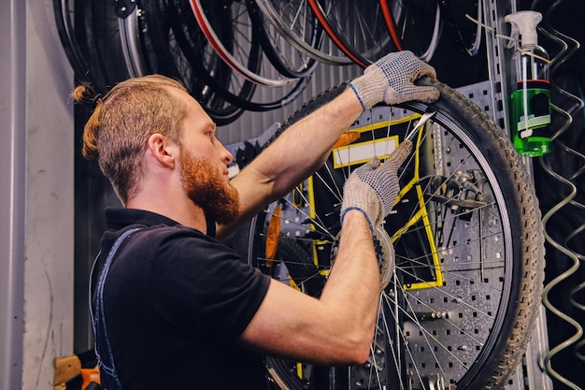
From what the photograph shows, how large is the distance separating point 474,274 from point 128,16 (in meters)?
1.48

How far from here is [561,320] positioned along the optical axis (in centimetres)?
170

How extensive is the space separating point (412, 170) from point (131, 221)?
2.83 ft

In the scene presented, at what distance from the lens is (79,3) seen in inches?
108

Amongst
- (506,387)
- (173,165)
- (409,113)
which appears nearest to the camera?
(173,165)

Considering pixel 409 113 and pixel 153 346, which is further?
pixel 409 113

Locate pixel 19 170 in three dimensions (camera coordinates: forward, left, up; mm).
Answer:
(2301, 942, 84)

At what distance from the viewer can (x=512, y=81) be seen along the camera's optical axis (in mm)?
1718

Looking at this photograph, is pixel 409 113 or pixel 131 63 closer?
pixel 409 113

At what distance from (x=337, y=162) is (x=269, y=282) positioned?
0.94 metres

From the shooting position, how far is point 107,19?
2920 millimetres

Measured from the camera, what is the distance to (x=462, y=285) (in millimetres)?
1735

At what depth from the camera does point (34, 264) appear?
2.27 m

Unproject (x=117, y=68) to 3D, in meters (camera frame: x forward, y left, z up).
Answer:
(2.87, 0.75, 0.54)

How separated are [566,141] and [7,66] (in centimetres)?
186

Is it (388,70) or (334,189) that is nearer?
(388,70)

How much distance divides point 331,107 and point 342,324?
615 millimetres

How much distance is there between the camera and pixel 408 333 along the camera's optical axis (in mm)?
1801

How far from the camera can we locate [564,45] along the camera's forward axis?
170 cm

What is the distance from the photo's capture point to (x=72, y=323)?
7.88 ft

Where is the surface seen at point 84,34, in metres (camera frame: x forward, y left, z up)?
(2.80, 0.87, 0.67)

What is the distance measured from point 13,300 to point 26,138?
1.81 ft

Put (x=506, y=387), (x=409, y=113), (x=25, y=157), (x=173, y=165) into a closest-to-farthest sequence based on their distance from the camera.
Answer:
(x=173, y=165)
(x=506, y=387)
(x=409, y=113)
(x=25, y=157)
